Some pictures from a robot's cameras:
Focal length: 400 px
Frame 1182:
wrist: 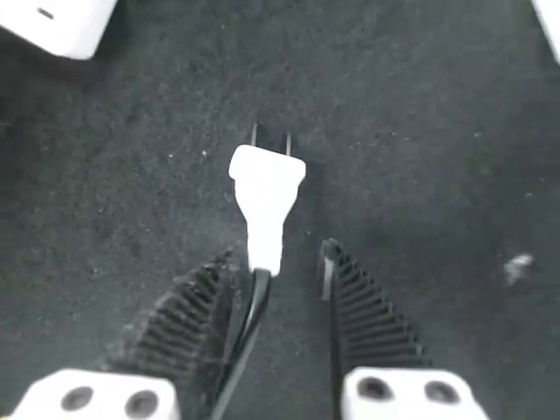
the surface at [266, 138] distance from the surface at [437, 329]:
10.8 cm
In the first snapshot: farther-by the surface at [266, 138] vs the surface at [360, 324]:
4.6 cm
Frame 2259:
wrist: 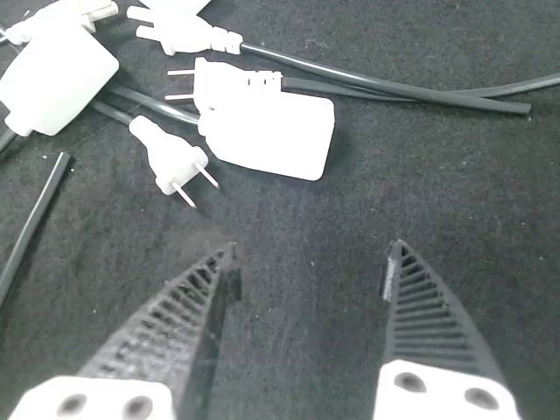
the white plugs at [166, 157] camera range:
17.3 cm
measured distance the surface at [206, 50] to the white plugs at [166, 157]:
6.1 cm
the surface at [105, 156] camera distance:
18.8 cm
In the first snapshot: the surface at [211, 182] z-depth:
14.5 cm
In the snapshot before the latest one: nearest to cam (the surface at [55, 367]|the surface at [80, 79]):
The surface at [80, 79]
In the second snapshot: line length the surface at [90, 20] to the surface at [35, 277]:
12.8 cm
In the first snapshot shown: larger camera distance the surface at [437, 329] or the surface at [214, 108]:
The surface at [437, 329]
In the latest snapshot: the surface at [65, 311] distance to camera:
17.0 cm
